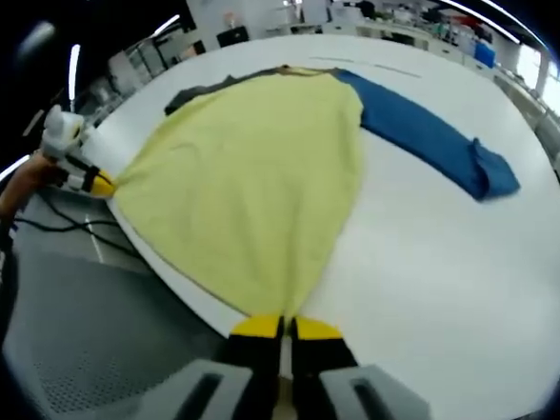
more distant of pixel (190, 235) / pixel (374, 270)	pixel (190, 235)
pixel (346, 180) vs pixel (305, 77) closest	pixel (346, 180)
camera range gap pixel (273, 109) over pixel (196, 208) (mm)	67
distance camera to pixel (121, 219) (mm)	229
